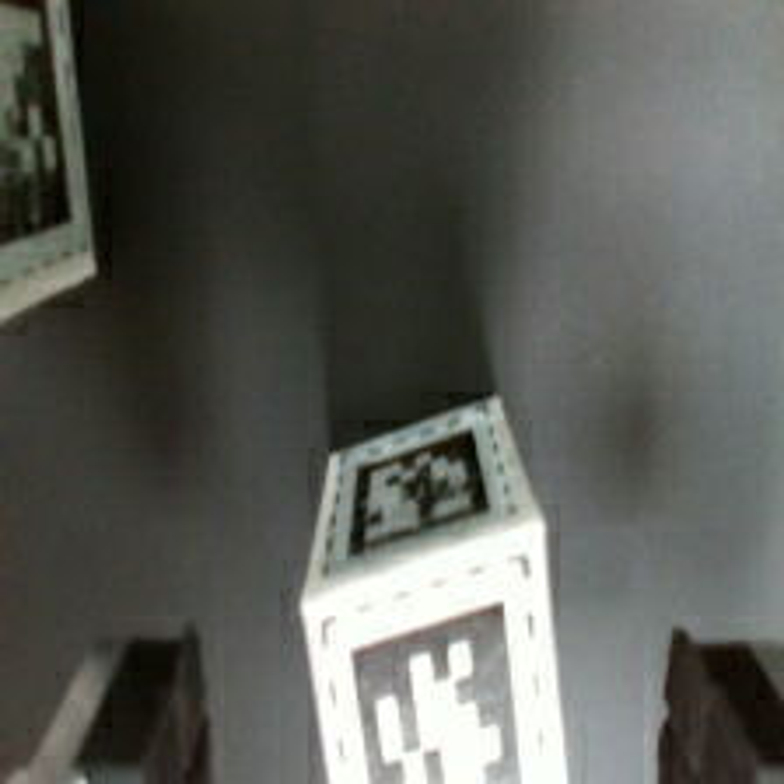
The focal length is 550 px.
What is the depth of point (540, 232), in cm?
9.4
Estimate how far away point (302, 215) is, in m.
0.093
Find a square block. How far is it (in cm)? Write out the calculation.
Position in the image: (428, 617)
Edge pixels: (302, 611), (546, 589)
Size in pixels = √((546 - 302)² + (611 - 589)²) = 245 px
True size ≈ 3.1 cm
Distance = focal length · true size / size in pixels = 550 · 3.1 / 245 = 7.0 cm
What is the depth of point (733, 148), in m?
0.092
